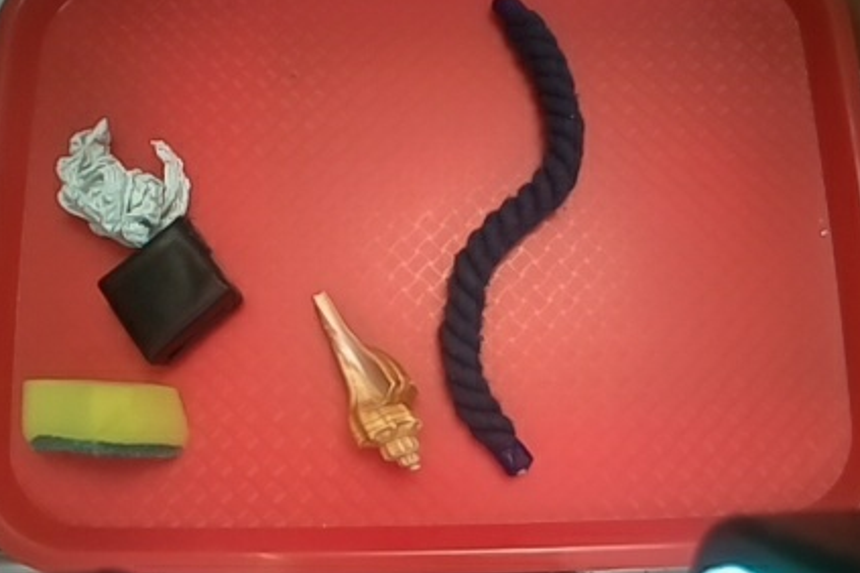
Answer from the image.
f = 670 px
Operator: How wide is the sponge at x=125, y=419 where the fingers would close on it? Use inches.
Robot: 1 inch
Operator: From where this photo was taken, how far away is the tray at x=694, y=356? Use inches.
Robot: 12 inches
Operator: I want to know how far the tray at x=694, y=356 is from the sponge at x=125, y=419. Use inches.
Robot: 9 inches
